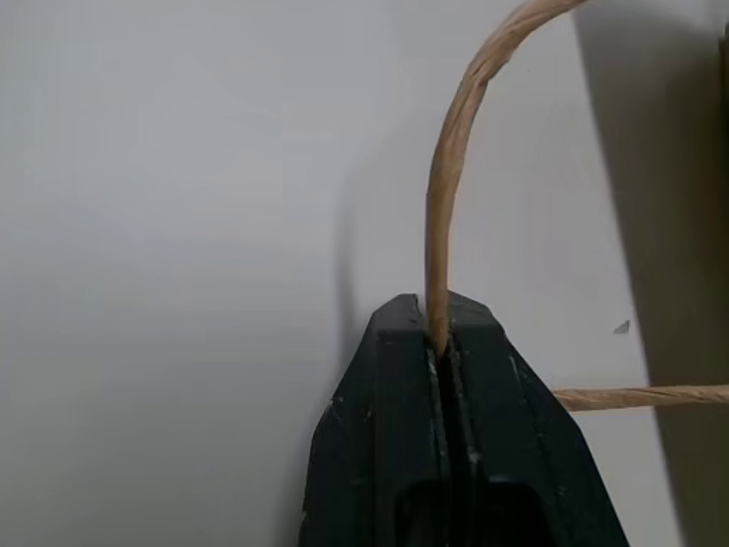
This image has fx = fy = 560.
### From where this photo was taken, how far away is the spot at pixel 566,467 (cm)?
About 6.2 centimetres

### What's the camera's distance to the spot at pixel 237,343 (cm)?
About 9.1 centimetres

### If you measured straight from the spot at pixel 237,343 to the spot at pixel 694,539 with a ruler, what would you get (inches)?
About 3.7 inches

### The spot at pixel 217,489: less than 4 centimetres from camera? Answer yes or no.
No

